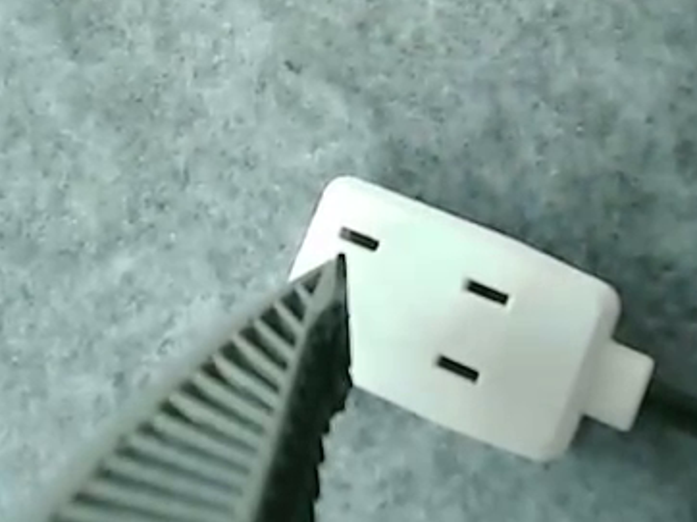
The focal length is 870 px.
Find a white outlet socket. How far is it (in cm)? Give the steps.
Location: (466, 324)
Edges: (297, 260), (640, 397)
Apparent size = √((640 − 297)² + (397 − 260)²) = 369 px
Actual size ≈ 5.7 cm
Distance = focal length × actual size / apparent size = 870 × 5.7 / 369 = 13.4 cm
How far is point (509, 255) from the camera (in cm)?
13.1
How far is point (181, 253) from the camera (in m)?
0.165
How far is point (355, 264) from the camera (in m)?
0.135
